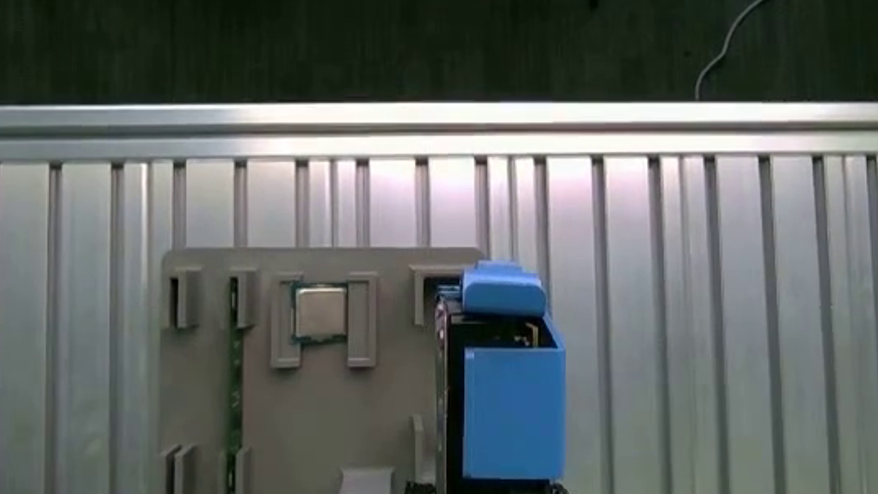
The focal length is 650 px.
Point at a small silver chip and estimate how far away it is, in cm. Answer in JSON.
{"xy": [319, 313], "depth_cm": 40.3}
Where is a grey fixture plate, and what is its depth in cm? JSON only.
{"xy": [326, 463], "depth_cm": 40.8}
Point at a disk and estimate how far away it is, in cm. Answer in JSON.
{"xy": [509, 393], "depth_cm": 12.5}
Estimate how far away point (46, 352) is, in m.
0.406
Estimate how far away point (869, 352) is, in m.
0.447
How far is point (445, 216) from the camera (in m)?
0.431
